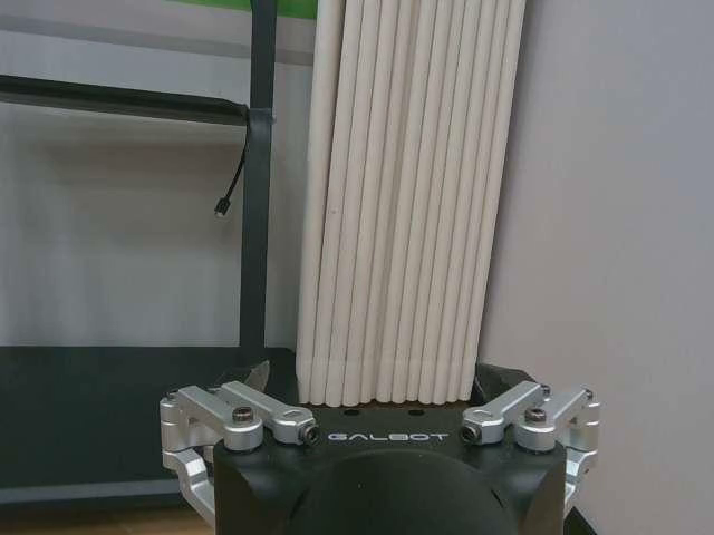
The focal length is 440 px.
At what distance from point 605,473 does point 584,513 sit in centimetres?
8.7

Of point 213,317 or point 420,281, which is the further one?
point 213,317

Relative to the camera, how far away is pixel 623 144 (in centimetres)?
57.6

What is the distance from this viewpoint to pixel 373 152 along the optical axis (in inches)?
30.54

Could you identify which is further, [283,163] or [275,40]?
[283,163]

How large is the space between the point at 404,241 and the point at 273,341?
0.391 meters

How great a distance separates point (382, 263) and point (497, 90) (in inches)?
14.78

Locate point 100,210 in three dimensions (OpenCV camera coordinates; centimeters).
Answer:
(-50.8, -12.2, 87.9)

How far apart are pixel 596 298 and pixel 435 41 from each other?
1.627 feet

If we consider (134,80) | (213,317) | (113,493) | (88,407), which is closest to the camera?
(113,493)

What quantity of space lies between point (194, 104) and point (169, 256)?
42.0 centimetres

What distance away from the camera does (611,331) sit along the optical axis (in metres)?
0.587

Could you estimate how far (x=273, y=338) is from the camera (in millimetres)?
998

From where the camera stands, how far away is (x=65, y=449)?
24.21 inches

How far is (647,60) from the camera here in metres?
0.542

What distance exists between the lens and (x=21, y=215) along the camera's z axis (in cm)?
86.3

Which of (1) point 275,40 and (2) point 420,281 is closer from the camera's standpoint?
(1) point 275,40

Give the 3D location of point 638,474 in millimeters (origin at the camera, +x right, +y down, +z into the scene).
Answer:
(356, 254, 537)

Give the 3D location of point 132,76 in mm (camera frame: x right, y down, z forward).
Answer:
(-418, -370, 825)

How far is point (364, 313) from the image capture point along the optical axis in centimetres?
85.3

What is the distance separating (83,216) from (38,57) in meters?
0.297

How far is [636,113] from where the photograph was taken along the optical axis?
555 millimetres

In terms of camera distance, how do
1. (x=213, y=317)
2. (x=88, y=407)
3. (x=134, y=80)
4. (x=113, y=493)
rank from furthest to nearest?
(x=213, y=317) → (x=134, y=80) → (x=88, y=407) → (x=113, y=493)
